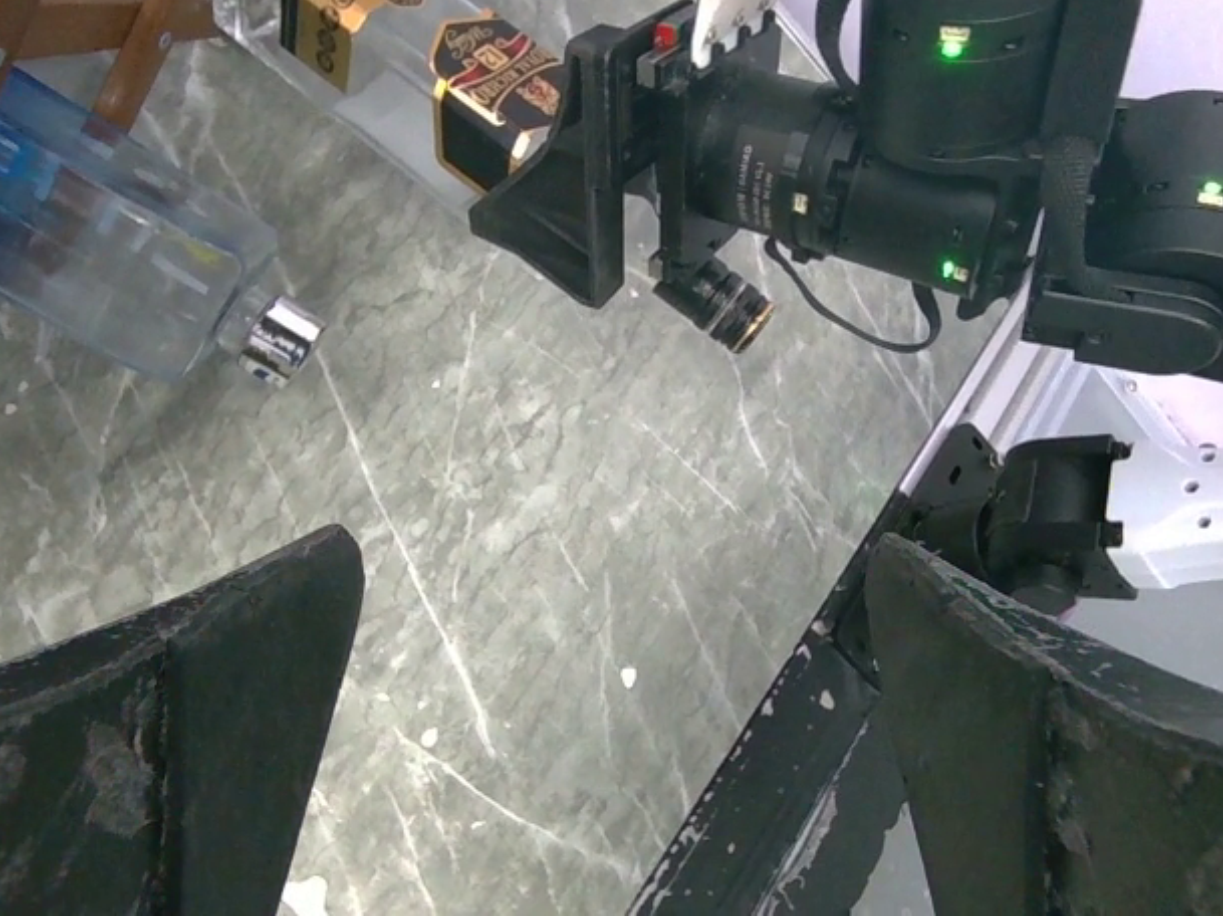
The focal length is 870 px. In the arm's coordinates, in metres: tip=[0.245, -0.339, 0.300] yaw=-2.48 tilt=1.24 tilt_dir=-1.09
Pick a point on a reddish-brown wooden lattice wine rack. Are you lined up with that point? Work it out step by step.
Reddish-brown wooden lattice wine rack: pixel (31, 11)
Spot straight below the gripper: (334, 644)
Gap right in the picture ≈ -0.128 m
Gap up in the picture ≈ 0.161 m
Picture right, in the arm's axes = (cos(yaw), sin(yaw)) = (cos(-2.48), sin(-2.48)) = (-0.789, -0.614)
Picture up, in the arm's axes = (-sin(yaw), cos(yaw)) = (0.614, -0.789)
Move = gap right × picture right + gap up × picture up = -0.128 × (-0.789, -0.614) + 0.161 × (0.614, -0.789) = (0.200, -0.048) m
Target = tip + move = (0.245, -0.339) + (0.200, -0.048) = (0.445, -0.387) m
Distance to move = √(0.200² + (-0.048)²) = 0.206 m
Lined up (within 0.02 m)? 0.206 ≥ 0.02, so no
